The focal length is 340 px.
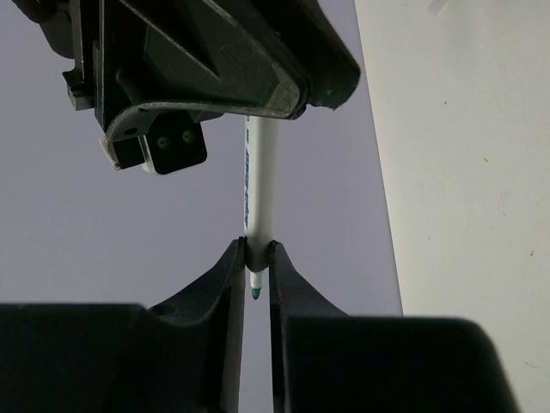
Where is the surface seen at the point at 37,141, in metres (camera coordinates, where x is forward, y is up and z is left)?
(0.598, 0.121, 0.425)

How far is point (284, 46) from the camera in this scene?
3.60 inches

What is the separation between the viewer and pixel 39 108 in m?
0.601

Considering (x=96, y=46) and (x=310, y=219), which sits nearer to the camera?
(x=96, y=46)

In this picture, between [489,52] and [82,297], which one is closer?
[489,52]

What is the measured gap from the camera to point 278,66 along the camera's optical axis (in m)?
0.089

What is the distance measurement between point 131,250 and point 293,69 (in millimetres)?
616

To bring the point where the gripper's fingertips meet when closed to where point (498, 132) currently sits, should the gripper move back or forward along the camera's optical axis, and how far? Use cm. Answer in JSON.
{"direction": "forward", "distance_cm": 19.9}

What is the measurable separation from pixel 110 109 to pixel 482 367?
0.167 m

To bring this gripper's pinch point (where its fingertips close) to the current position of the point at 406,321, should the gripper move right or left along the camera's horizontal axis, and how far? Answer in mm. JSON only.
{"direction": "right", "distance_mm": 19}

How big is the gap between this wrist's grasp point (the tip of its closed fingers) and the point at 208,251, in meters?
0.513

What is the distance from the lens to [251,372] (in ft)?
2.143

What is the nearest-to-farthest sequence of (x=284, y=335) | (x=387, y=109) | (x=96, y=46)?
(x=284, y=335) → (x=96, y=46) → (x=387, y=109)

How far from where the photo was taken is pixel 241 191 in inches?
25.53

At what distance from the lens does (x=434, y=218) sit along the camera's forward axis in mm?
502

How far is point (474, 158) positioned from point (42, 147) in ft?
2.251

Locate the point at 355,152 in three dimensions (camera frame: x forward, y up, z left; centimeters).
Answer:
(66.6, 11.1, -16.2)

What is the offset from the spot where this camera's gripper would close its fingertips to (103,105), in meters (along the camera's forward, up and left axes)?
(0.002, 0.064, 0.071)

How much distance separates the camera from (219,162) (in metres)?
0.646

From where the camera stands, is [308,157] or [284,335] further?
[308,157]

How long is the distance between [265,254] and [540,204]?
30.6cm

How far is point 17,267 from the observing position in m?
0.592

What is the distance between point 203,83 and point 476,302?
0.456m

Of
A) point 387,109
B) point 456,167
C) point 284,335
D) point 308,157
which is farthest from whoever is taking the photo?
point 308,157

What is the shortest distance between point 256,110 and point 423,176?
1.555 feet

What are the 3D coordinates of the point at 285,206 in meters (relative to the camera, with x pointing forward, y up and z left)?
(0.657, 0.005, -0.023)

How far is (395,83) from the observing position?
550 mm
